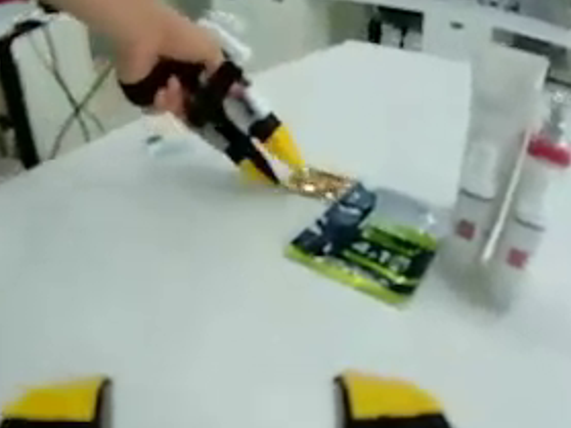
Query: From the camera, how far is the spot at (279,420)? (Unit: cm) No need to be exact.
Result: It's roughly 23 cm from the lens.
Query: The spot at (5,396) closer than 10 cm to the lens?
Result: No
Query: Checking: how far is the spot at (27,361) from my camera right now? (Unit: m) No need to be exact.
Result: I'd say 0.25 m.
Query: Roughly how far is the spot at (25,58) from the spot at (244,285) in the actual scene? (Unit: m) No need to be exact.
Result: Best guess: 1.90 m.
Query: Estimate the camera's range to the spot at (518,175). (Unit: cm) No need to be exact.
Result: Its depth is about 27 cm.
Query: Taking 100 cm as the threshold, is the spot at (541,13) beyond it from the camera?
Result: Yes
